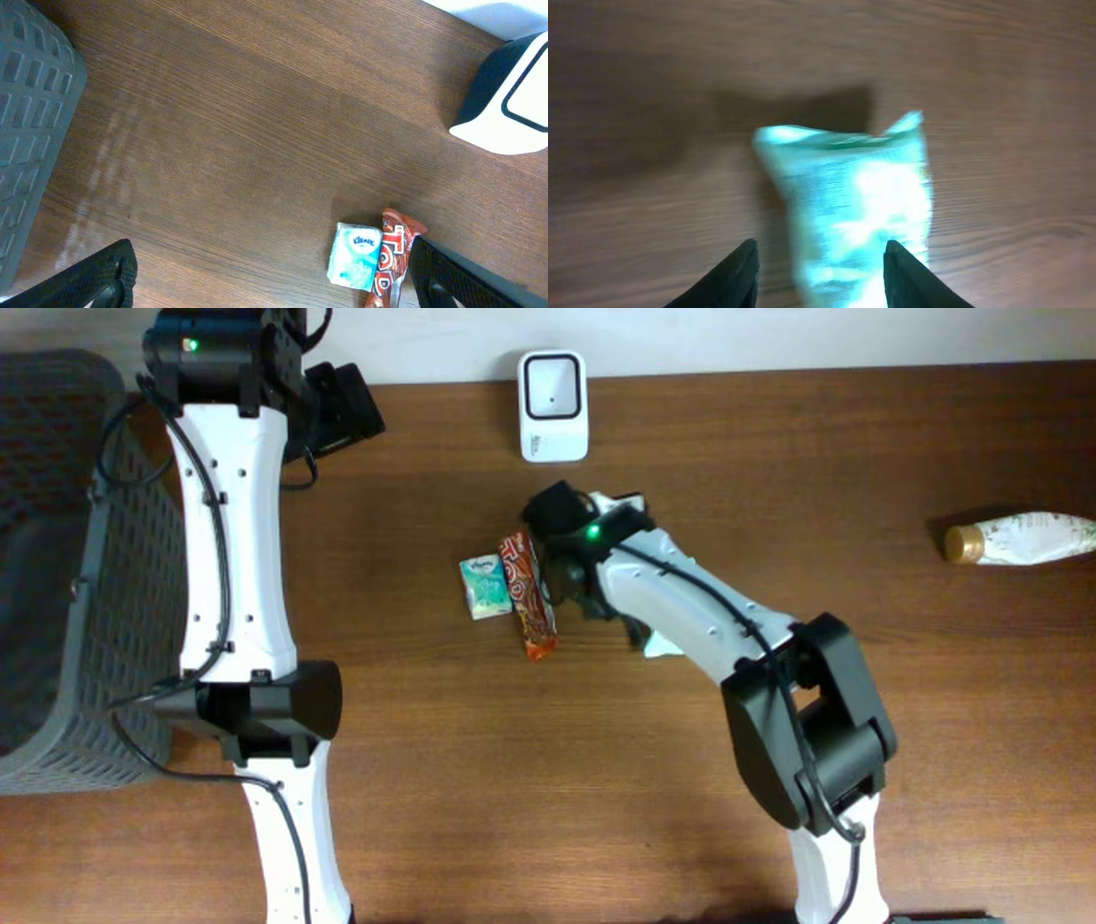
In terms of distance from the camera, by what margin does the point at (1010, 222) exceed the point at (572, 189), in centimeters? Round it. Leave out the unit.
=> 11
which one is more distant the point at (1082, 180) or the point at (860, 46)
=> point at (1082, 180)
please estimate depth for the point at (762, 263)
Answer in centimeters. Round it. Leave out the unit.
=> 14
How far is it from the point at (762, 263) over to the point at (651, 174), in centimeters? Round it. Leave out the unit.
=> 7
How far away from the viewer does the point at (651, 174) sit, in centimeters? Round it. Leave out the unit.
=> 12
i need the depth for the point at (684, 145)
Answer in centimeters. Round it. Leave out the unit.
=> 13
